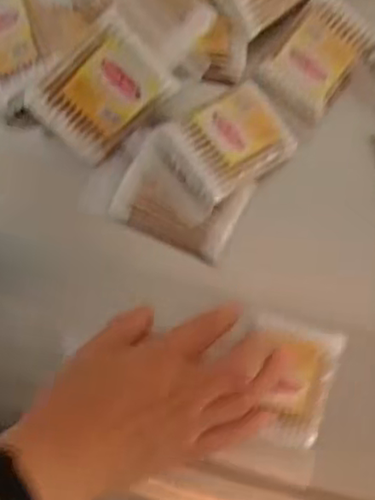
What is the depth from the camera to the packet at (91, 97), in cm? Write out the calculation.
Edge pixels: (53, 135), (145, 45)
Actual size parallel to the image plane: about 7.6 cm
Size in the image = sqrt((145 - 53)^2 + (135 - 45)^2) = 129 px
Focal length: about 660 px
Distance = focal length * actual size / size in the image = 660 * 7.6 / 129 = 38.9 cm
